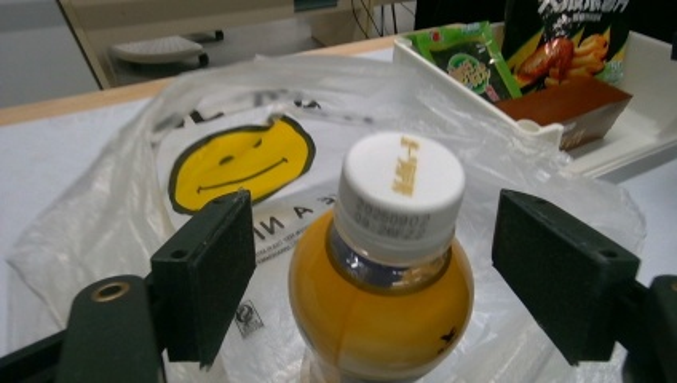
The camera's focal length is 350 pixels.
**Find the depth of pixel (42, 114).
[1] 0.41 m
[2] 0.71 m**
1

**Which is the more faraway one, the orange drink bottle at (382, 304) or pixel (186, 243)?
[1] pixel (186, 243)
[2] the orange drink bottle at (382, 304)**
2

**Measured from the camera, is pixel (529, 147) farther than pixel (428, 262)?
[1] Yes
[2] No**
1

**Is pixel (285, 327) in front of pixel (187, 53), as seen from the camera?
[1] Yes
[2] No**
1

